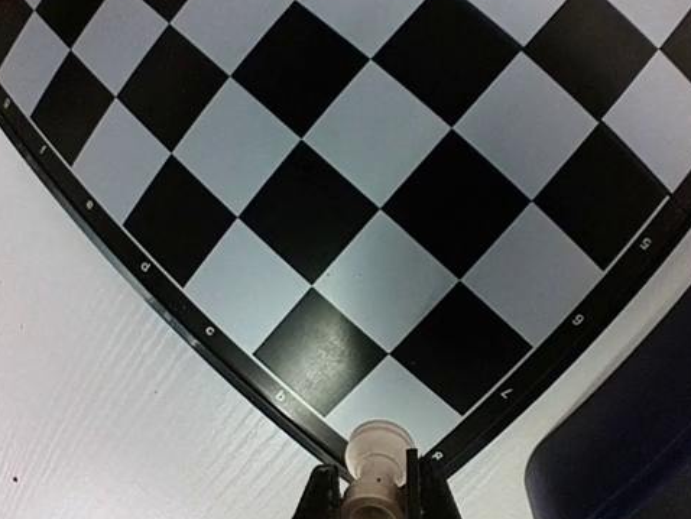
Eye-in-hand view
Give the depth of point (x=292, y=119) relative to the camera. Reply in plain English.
Its depth is about 14.5 centimeters.

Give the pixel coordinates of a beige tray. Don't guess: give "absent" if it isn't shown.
absent

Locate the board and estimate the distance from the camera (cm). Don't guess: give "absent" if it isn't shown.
(x=357, y=130), 14.2 centimeters

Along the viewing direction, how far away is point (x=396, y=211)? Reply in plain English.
14.4 centimeters, roughly.

